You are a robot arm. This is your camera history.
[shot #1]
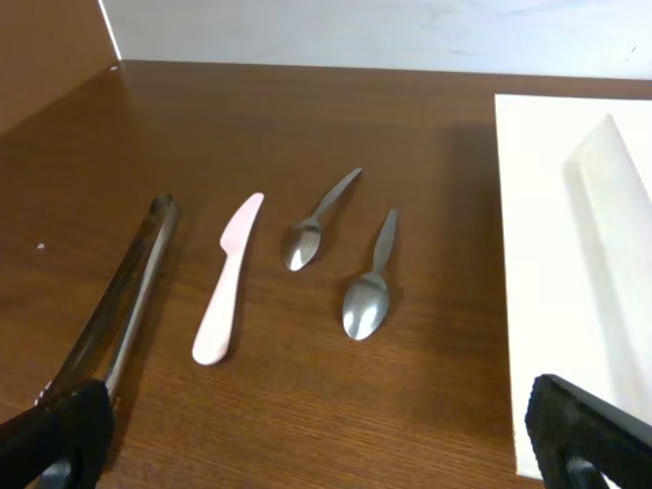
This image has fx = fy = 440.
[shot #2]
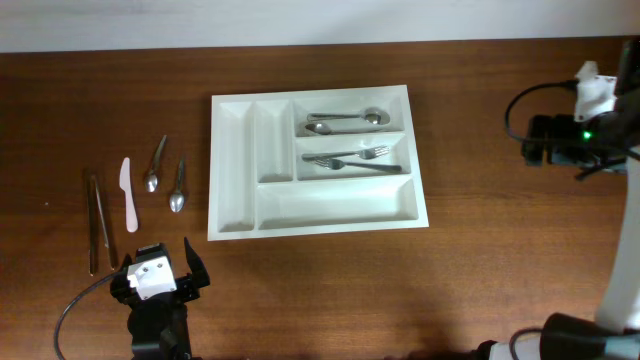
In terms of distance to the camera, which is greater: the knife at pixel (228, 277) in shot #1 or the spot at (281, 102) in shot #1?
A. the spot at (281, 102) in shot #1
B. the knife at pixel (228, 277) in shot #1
A
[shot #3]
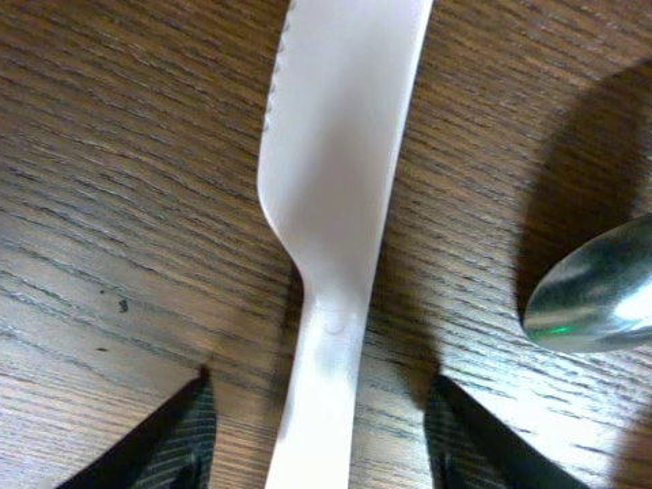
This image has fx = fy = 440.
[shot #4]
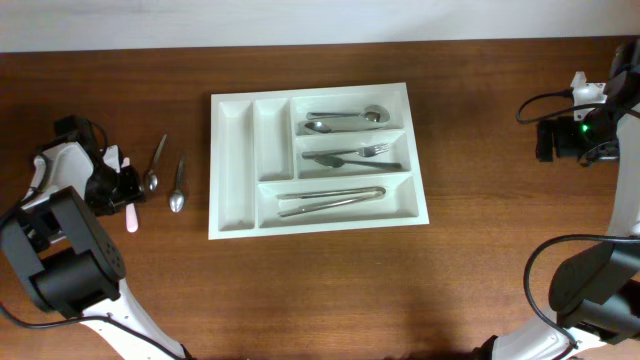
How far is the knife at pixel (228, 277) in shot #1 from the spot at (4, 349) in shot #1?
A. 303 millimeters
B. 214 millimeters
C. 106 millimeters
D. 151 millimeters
D
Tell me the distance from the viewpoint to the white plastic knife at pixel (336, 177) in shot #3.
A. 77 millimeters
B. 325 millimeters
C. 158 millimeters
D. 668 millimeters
A
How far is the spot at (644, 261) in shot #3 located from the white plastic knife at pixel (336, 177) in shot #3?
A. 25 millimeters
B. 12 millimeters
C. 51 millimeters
C
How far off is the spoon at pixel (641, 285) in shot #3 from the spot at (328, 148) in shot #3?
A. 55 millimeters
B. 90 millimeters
A
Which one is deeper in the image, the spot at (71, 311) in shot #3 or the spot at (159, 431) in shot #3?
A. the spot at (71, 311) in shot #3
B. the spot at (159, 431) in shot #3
A
